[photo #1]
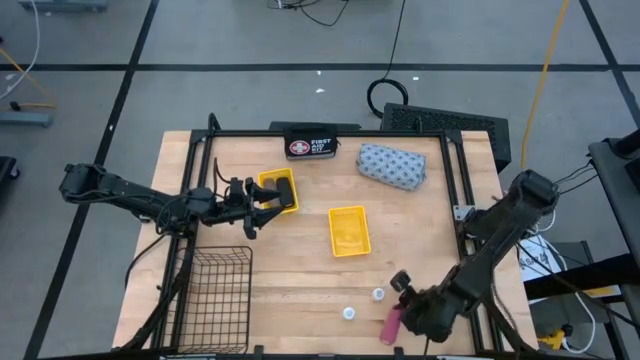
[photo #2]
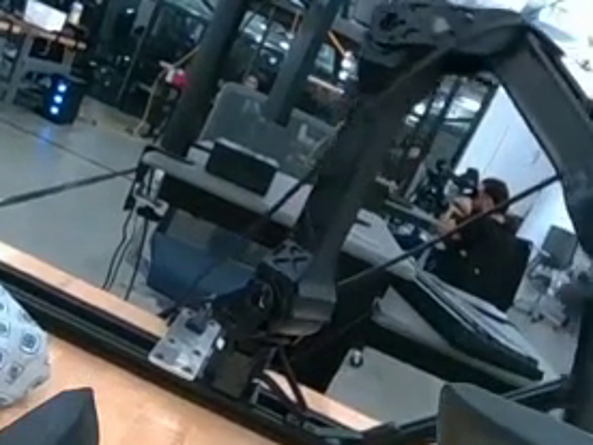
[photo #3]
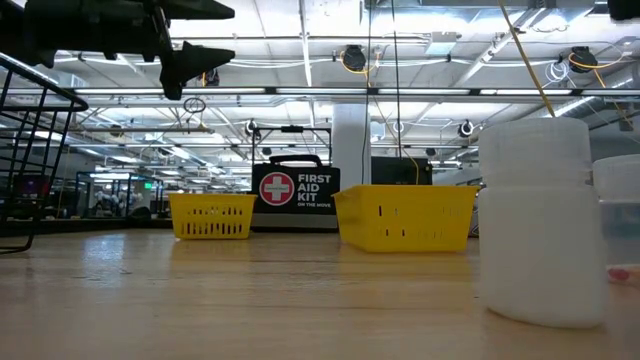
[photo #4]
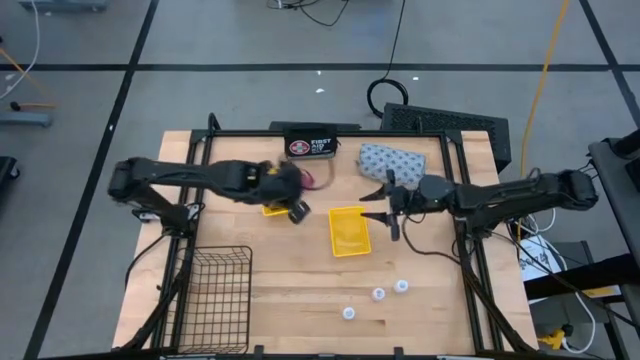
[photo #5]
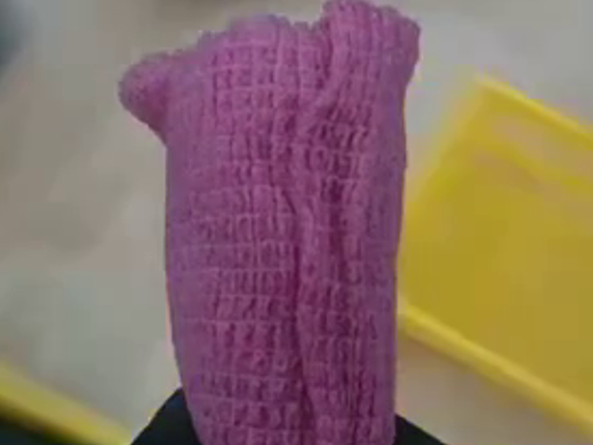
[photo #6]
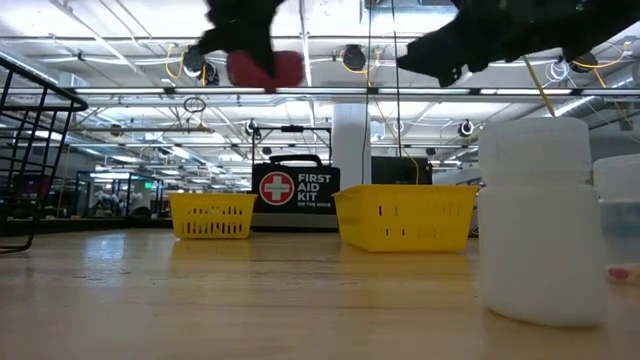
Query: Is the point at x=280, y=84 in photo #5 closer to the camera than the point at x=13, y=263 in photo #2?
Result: Yes
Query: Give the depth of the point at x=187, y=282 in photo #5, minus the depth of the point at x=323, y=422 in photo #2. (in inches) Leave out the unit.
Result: -25.1
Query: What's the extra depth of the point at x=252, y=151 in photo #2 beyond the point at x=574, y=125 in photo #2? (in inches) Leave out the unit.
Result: 24.3
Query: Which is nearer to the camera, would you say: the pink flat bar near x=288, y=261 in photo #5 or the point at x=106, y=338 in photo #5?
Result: pink flat bar near x=288, y=261 in photo #5
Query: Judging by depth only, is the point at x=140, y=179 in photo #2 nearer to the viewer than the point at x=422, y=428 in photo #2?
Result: No
